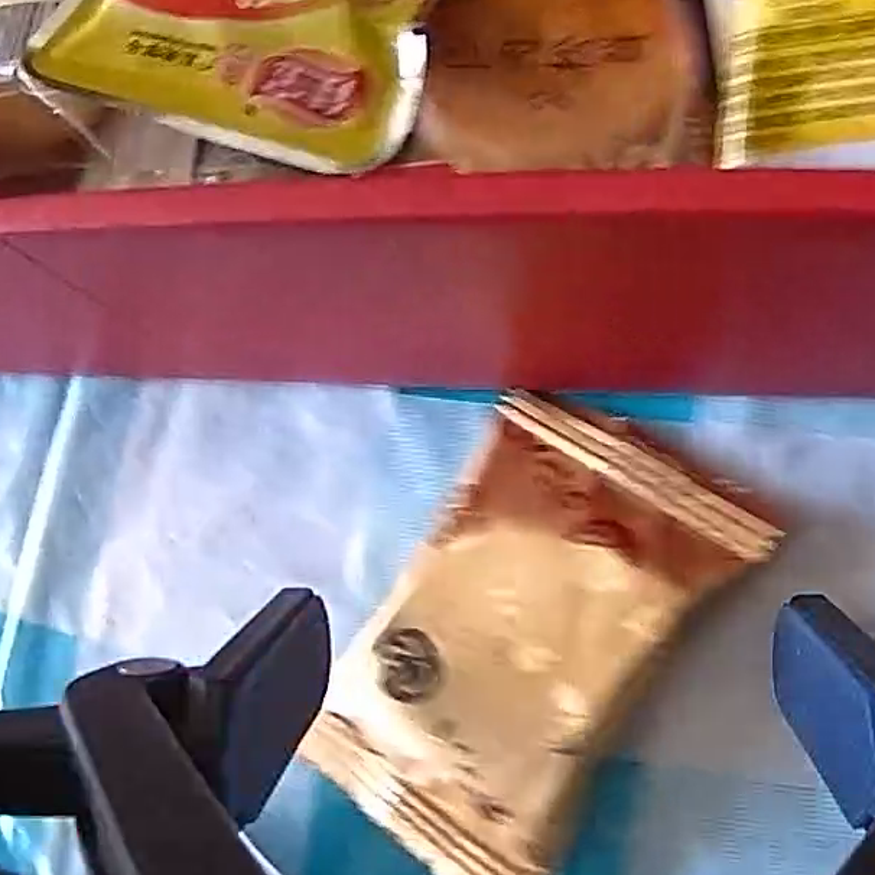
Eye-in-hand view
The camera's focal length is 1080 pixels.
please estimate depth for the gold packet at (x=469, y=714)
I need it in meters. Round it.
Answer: 0.16 m
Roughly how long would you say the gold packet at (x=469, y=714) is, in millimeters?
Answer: 76 mm
